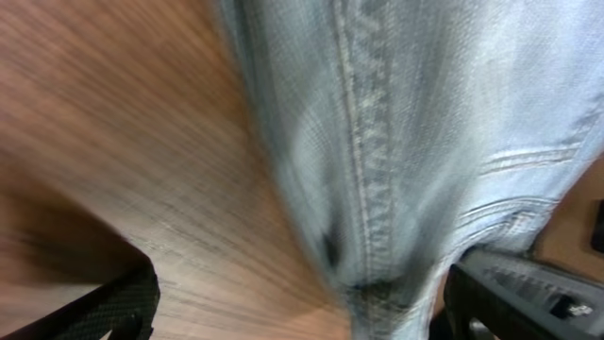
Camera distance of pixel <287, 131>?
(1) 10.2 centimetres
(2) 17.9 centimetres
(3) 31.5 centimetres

1

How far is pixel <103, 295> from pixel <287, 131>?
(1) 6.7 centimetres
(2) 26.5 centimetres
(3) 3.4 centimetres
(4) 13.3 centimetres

1

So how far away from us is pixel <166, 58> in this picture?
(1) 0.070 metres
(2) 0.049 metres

1

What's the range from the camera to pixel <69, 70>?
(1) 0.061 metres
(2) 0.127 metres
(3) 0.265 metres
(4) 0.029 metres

1

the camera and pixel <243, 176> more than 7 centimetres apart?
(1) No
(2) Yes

2

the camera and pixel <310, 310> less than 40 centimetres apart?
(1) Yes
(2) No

1

